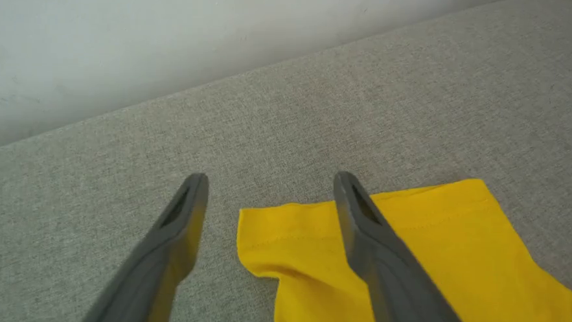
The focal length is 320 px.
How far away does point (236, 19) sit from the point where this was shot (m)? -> 0.287m from the camera.
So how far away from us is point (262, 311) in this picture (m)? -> It's 0.158m away.
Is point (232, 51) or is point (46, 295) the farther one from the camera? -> Point (232, 51) sits farther back.
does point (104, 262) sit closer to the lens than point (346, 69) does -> yes
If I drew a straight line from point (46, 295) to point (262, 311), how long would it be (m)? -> Close to 0.107m.
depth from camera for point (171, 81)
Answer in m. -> The depth is 0.330m.
